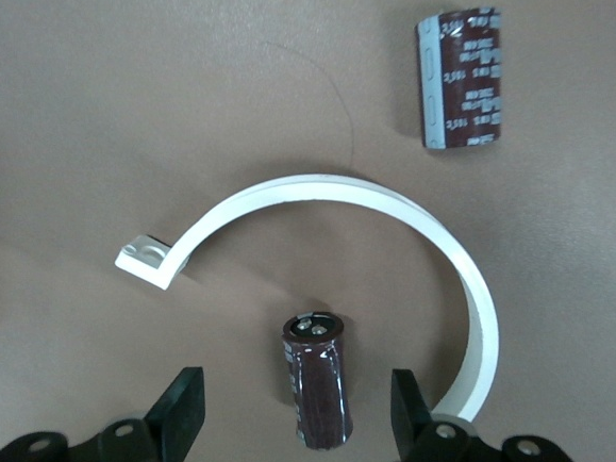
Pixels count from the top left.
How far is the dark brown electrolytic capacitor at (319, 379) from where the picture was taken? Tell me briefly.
Somewhere near 18.6 centimeters.
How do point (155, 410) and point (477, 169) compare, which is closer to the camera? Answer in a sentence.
Pretty sure it's point (155, 410).
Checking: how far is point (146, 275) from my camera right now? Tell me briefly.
Around 18.2 centimeters.
